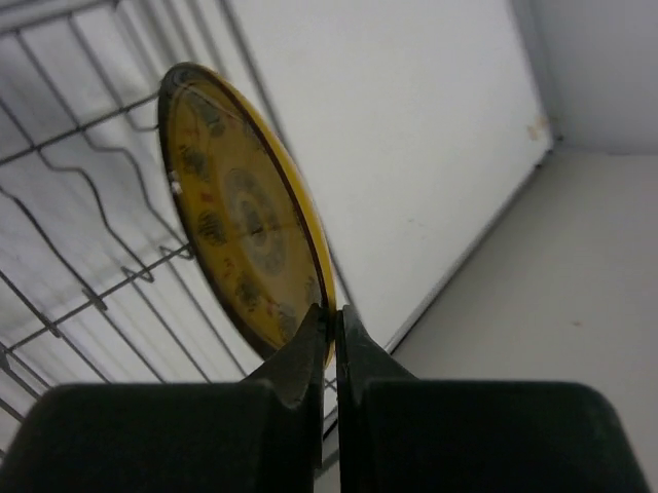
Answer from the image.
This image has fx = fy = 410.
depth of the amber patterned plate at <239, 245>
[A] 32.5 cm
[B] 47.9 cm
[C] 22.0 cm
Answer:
C
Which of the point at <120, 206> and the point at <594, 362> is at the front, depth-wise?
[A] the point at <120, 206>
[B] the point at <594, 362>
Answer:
A
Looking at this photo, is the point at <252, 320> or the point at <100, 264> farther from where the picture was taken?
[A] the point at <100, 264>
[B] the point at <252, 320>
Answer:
A
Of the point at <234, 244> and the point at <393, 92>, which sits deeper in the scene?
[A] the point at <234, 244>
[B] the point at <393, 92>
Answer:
B
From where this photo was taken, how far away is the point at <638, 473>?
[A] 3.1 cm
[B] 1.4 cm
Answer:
A
